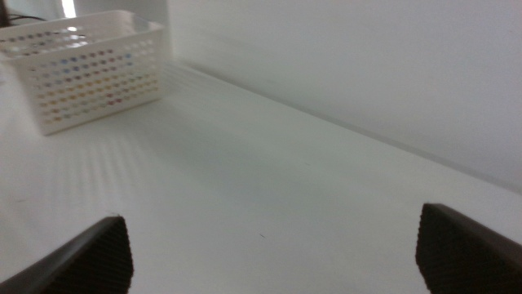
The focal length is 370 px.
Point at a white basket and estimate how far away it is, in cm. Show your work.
Pixel: (82, 60)
Opposite edges: (19, 82), (159, 59)
Size in pixels = √((159 - 19)² + (82 - 59)²) = 142 px
Real size ≈ 25.0 cm
Depth = focal length × real size / size in pixels = 370 × 25.0 / 142 = 65.1 cm
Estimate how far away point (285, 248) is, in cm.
42.7
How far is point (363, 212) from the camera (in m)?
0.482
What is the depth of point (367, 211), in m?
0.483
